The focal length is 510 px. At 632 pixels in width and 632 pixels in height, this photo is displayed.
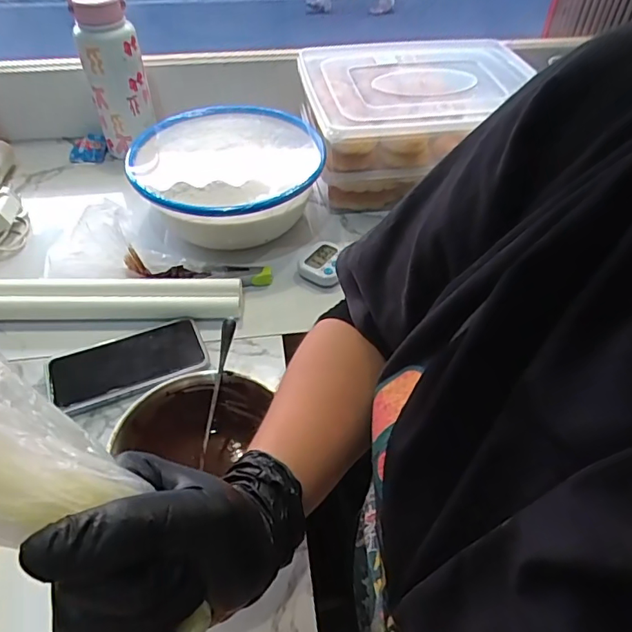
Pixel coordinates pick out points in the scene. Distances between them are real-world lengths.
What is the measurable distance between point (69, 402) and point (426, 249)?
40.2 centimetres

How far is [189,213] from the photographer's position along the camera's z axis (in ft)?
1.964

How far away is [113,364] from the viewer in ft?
1.793

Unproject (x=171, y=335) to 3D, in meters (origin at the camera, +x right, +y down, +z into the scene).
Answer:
(-0.164, 0.022, 0.576)

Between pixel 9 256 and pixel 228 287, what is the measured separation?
12.35 inches

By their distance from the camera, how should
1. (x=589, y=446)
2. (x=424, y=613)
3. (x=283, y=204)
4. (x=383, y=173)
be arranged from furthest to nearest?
(x=383, y=173) > (x=283, y=204) > (x=424, y=613) > (x=589, y=446)

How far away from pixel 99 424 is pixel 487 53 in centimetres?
78.3

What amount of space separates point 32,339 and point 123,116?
0.395 meters

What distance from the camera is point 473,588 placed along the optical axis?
20.7 centimetres

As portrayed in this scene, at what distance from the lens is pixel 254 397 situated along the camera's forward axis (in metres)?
0.482

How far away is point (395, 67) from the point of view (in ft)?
2.571

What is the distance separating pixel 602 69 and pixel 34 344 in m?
0.590

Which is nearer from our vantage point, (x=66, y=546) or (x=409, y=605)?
(x=66, y=546)

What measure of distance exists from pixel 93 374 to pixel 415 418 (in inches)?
16.19

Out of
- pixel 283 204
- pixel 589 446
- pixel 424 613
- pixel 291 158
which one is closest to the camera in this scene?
pixel 589 446

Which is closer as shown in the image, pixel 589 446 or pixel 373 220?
pixel 589 446

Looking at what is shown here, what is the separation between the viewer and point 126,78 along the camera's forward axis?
758 millimetres

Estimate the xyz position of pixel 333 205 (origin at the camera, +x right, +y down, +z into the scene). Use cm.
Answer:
(2.6, -16.0, 73.7)

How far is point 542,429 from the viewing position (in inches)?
7.43

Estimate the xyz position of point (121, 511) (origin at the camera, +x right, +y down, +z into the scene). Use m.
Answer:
(-0.062, 0.062, 0.162)

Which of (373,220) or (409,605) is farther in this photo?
(373,220)

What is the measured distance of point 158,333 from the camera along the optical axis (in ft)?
1.901

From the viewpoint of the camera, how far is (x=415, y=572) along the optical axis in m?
0.227
